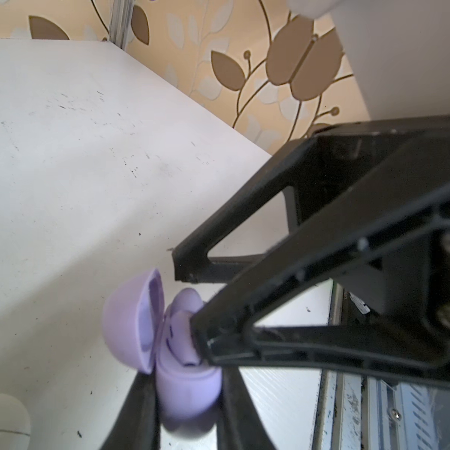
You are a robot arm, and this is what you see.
Suppose another picture is butted against this photo's left edge. Is the rounded lilac plastic charging case at (148, 338) nearer that shared border than the opposite edge? Answer in JSON. Answer: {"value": "yes"}
If the photo were rotated a quarter turn counterclockwise, would the rounded lilac plastic charging case at (148, 338) end up nearer the top or bottom? Answer in JSON. Answer: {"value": "bottom"}
